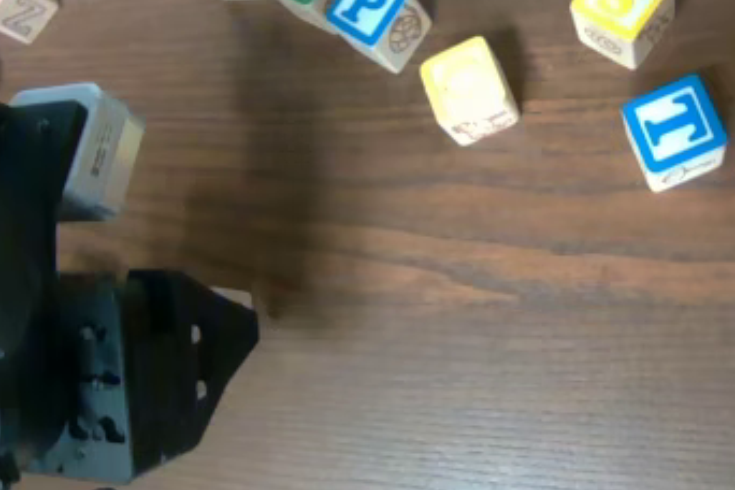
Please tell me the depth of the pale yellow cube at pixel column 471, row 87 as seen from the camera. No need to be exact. I'd estimate 28 cm.
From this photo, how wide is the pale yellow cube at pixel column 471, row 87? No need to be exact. Something like 3 cm.
